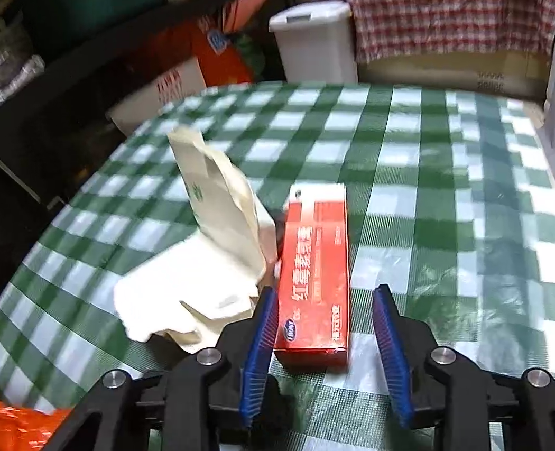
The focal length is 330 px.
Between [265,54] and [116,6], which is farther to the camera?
[265,54]

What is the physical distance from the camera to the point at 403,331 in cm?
8.8

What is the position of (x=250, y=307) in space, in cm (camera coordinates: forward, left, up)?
(16.5, 1.4, -4.2)

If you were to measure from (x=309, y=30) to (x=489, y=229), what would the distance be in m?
0.72

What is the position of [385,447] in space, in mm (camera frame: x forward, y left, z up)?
(111, -42, -97)

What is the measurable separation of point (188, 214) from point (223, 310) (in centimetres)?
11.4

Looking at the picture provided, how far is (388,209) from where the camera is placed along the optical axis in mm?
208

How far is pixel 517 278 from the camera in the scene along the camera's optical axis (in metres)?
0.14

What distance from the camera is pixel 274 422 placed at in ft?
0.43

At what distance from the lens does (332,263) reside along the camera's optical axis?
0.16 meters

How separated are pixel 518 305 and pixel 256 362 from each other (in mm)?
141

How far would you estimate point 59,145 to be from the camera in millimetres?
457

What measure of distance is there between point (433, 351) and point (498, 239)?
0.13 m

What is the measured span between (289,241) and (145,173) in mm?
227

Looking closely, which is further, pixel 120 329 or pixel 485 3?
pixel 485 3

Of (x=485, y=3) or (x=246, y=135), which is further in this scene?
(x=485, y=3)

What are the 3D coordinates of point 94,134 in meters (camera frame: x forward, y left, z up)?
(0.459, 0.306, 0.144)

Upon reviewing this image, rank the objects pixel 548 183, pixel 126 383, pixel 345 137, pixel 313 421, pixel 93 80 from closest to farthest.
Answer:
pixel 126 383 → pixel 313 421 → pixel 548 183 → pixel 345 137 → pixel 93 80

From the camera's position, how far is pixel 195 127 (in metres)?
0.38

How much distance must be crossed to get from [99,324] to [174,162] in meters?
0.19

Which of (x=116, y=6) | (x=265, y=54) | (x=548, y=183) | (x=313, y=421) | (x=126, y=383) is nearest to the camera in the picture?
(x=126, y=383)

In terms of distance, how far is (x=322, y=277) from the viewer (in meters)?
0.15

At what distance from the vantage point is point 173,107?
1.474 feet
